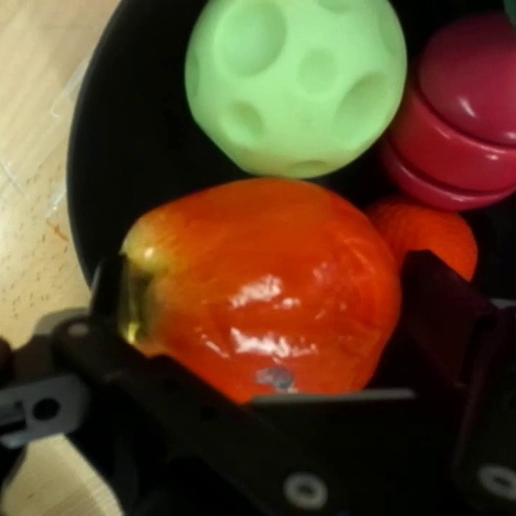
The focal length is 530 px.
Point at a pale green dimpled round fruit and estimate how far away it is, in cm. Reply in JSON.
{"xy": [297, 61], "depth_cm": 13.5}
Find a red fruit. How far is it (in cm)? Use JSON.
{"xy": [259, 255], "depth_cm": 13.1}
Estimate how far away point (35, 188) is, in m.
0.22
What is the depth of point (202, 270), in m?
0.13
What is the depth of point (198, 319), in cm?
13.1
